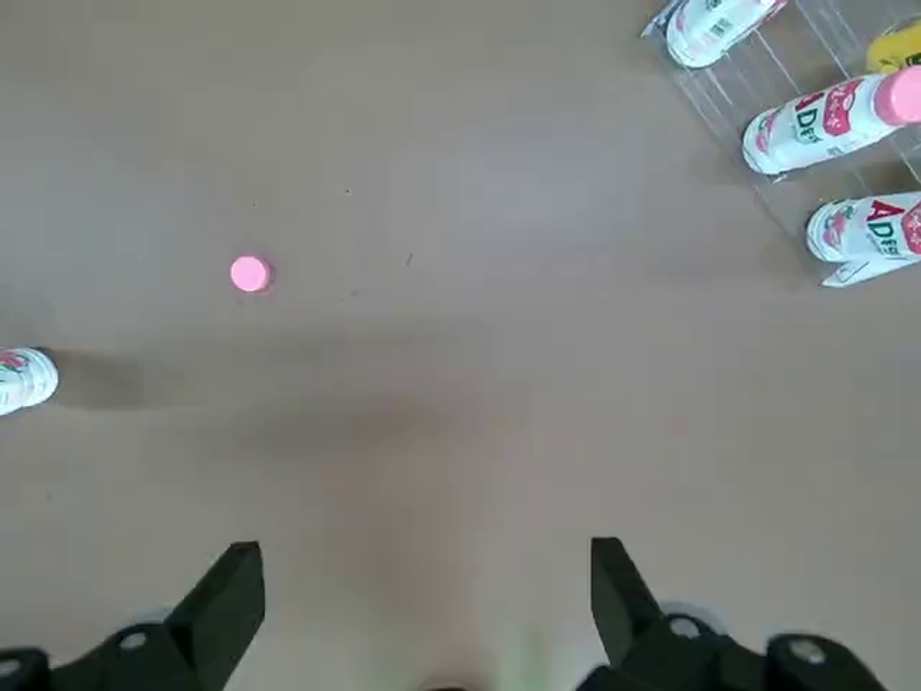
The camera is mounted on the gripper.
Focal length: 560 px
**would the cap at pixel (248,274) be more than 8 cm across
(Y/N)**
N.

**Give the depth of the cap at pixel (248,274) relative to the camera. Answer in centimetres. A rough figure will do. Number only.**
61

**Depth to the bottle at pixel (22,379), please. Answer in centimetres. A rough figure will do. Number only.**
58

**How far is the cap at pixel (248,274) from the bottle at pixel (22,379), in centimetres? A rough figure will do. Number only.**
26

